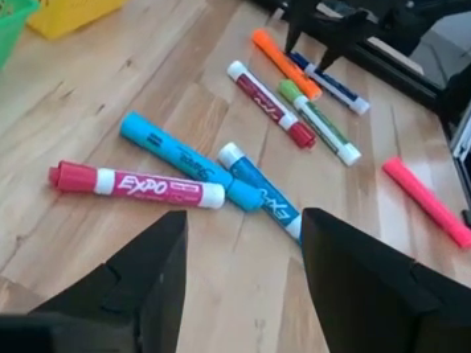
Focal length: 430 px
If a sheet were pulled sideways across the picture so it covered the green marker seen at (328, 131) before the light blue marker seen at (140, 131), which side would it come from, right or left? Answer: Right.
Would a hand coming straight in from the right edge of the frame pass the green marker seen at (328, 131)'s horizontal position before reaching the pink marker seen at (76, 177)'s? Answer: Yes.
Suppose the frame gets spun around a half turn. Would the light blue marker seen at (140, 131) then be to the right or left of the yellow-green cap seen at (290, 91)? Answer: Right.
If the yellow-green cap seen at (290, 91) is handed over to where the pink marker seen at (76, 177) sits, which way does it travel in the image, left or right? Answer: Left.
